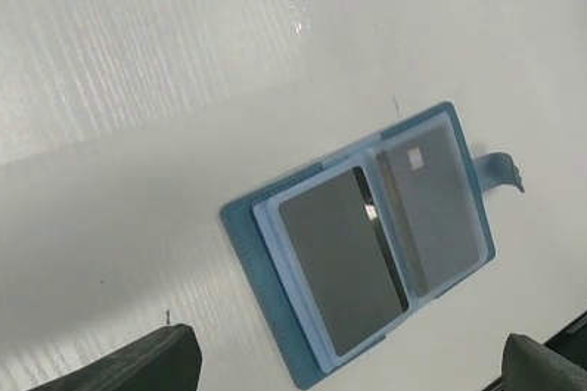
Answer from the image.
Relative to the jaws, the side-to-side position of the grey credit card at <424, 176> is 35 mm to the right.
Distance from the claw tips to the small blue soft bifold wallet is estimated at 154 mm.
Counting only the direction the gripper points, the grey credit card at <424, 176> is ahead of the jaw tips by 167 mm.
